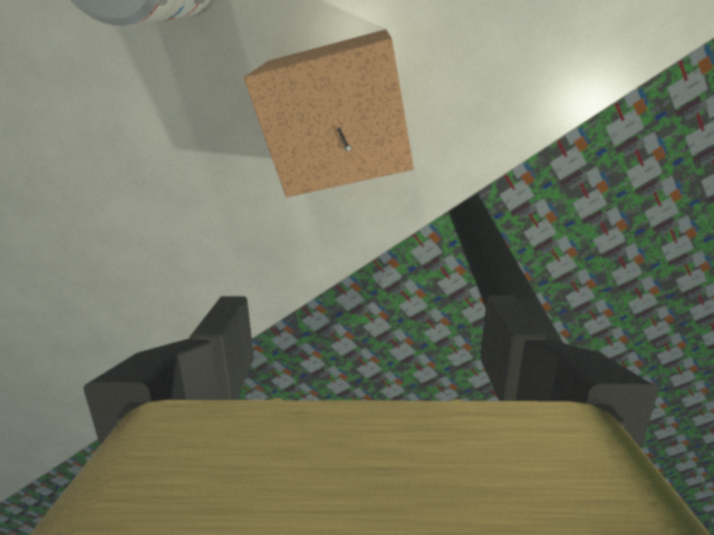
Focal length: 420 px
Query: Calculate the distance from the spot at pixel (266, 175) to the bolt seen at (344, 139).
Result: 5.7 inches
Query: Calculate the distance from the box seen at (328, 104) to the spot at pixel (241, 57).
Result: 4.9 inches
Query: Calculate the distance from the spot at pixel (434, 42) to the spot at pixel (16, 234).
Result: 19.4 inches
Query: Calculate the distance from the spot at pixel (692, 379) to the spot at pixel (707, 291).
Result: 20.6 inches
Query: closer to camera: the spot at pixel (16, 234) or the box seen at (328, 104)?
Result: the box seen at (328, 104)
